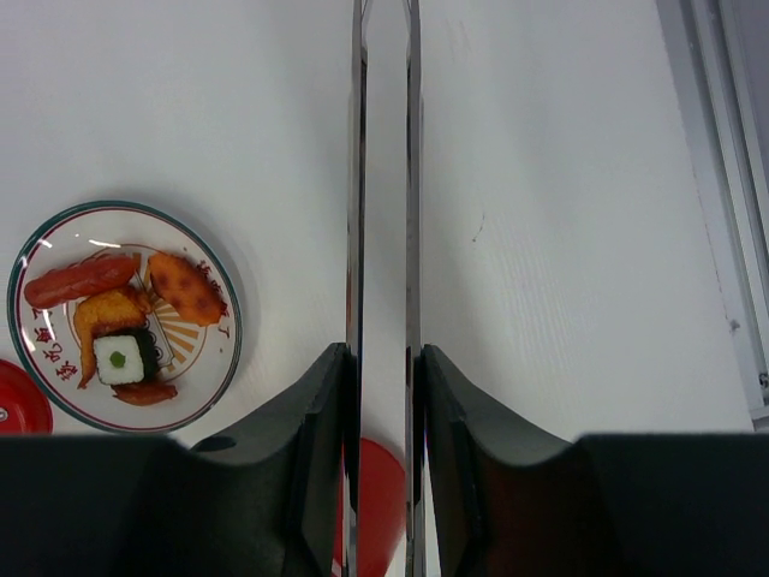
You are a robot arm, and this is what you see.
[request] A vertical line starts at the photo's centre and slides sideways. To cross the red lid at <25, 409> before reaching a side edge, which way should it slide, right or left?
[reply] Left
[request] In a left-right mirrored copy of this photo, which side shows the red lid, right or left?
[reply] Right
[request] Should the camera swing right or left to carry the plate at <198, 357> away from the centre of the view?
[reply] Right
